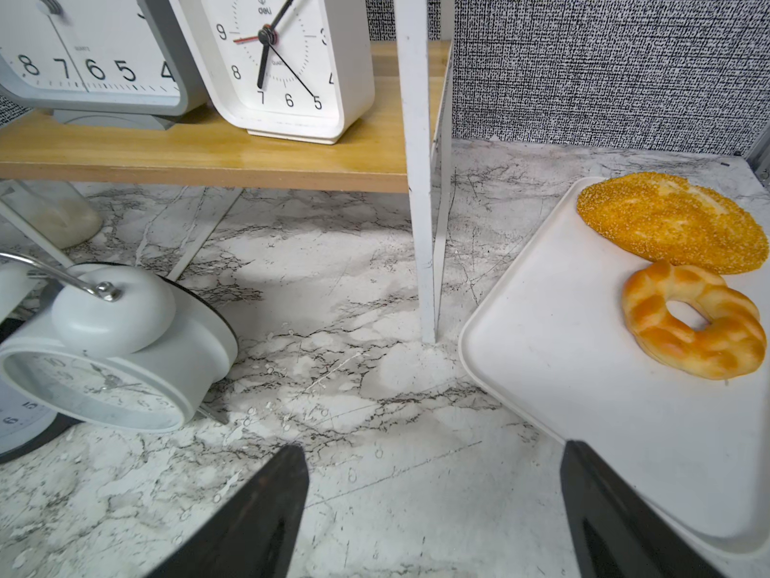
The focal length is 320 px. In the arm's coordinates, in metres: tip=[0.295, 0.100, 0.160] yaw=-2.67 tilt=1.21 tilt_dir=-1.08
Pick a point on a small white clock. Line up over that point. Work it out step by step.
Small white clock: at (283, 55)
Where the gripper would land: (443, 537)
Offset right in the picture ≈ -0.075 m
Offset up in the picture ≈ 0.156 m
Picture right, in the arm's axes = (cos(yaw), sin(yaw)) = (cos(-2.67), sin(-2.67)) = (-0.891, -0.454)
Picture up, in the arm's axes = (-sin(yaw), cos(yaw)) = (0.454, -0.891)
Move = offset right × picture right + offset up × picture up = -0.075 × (-0.891, -0.454) + 0.156 × (0.454, -0.891) = (0.138, -0.105) m
New position = tip + move = (0.295, 0.100) + (0.138, -0.105) = (0.433, -0.005) m
Distance to move = √(0.138² + (-0.105)²) = 0.173 m
Lined up to begin with (within 0.02 m)? 0.173 ≥ 0.02, so no
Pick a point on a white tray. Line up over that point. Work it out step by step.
White tray: at (687, 434)
Where the gripper would land: (443, 537)
Offset right in the picture ≈ 0.177 m
Offset up in the picture ≈ 0.057 m
Picture right, in the arm's axes = (cos(yaw), sin(yaw)) = (cos(-2.67), sin(-2.67)) = (-0.891, -0.454)
Picture up, in the arm's axes = (-sin(yaw), cos(yaw)) = (0.454, -0.891)
Move = offset right × picture right + offset up × picture up = 0.177 × (-0.891, -0.454) + 0.057 × (0.454, -0.891) = (-0.132, -0.131) m
New position = tip + move = (0.295, 0.100) + (-0.132, -0.131) = (0.163, -0.031) m
Distance to move = √((-0.132)² + (-0.131)²) = 0.186 m
Lined up to begin with (within 0.02 m)? 0.186 ≥ 0.02, so no
